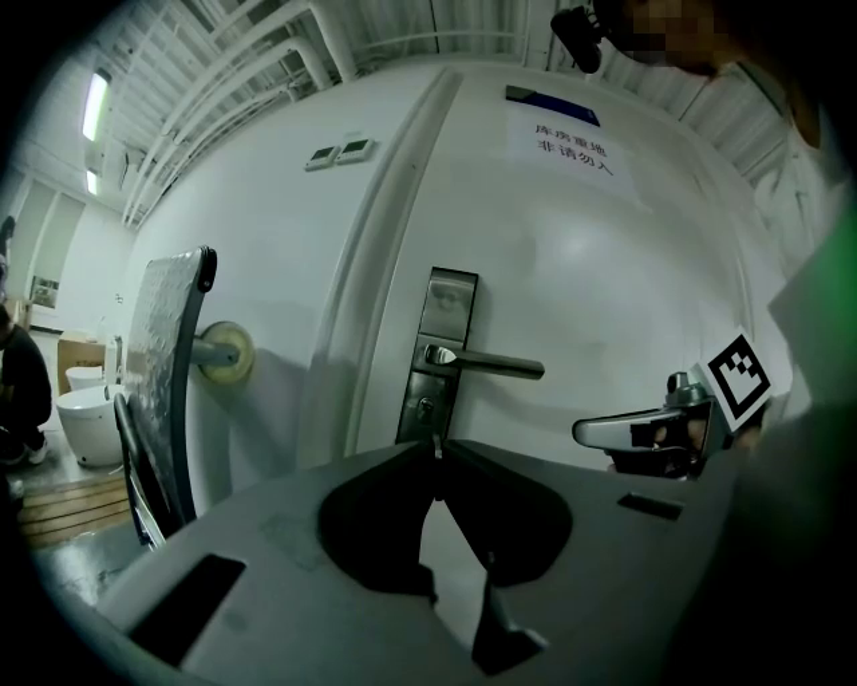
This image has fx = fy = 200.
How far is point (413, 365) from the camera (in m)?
0.273
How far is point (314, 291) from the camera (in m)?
0.345
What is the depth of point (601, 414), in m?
0.241
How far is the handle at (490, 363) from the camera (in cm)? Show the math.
Physical size ~ 13.4 cm
Opposite edges: (424, 353), (544, 372)
Size in pixels = sqrt((544 - 424)**2 + (372 - 353)**2) = 121 px
Depth = focal length * physical size / size in pixels = 200 * 13.4 / 121 = 22.1 cm
